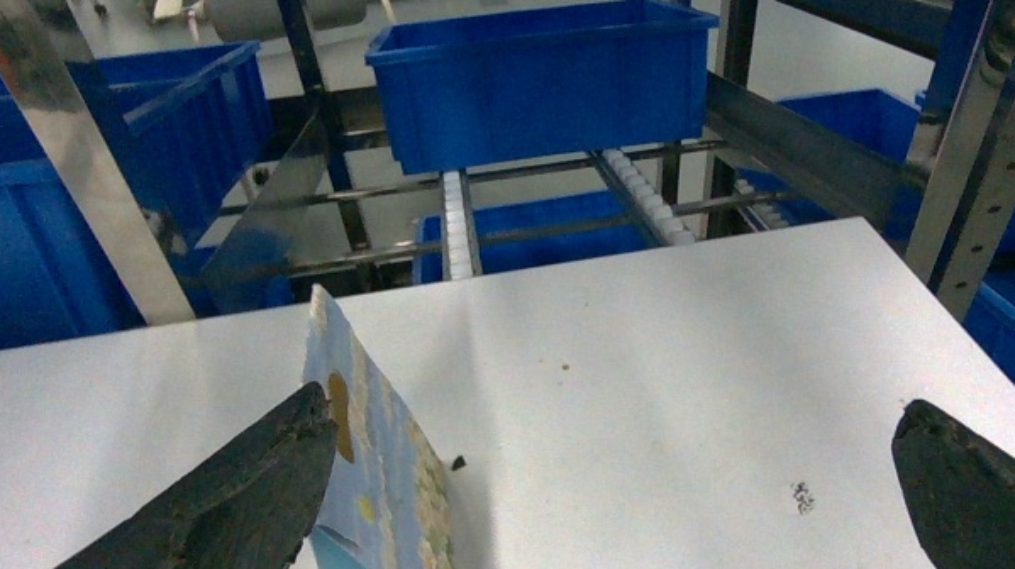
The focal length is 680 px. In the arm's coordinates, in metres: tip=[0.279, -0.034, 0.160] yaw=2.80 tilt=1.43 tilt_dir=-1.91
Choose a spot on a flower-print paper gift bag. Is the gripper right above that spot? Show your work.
Flower-print paper gift bag: at (387, 507)
Spot straight below the gripper: below the picture
Offset right in the picture: about -0.089 m
Offset up in the picture: about 0.085 m
Picture right, in the arm's axes = (cos(yaw), sin(yaw)) = (cos(2.80), sin(2.80)) = (-0.942, 0.335)
Picture up, in the arm's axes = (-sin(yaw), cos(yaw)) = (-0.335, -0.942)
Move = offset right * picture right + offset up * picture up = -0.089 * (-0.942, 0.335) + 0.085 * (-0.335, -0.942) = (0.055, -0.110) m
Goal = tip + move = (0.279, -0.034) + (0.055, -0.110) = (0.334, -0.144) m
Length of the move = sqrt(0.055^2 + (-0.110)^2) = 0.123 m
Lined up (within 0.02 m)? 0.123 >= 0.02, so no
